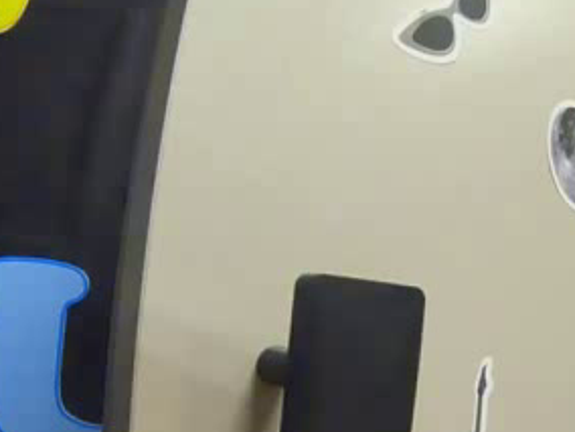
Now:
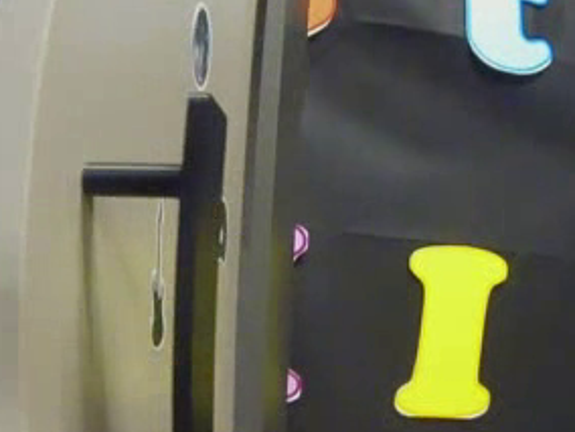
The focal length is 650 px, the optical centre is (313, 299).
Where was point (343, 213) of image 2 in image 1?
out of view
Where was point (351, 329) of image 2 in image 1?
out of view
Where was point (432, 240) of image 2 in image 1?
out of view
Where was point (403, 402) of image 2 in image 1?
out of view
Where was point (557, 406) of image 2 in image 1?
out of view
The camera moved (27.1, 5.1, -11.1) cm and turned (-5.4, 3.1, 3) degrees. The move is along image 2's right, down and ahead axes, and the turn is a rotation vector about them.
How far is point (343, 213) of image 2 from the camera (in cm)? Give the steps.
Same point in image 1: out of view, so can't triangulate
Depth ≈ 95.3 cm
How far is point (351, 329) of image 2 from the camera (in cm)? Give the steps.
Same point in image 1: out of view, so can't triangulate
Depth ≈ 97.0 cm
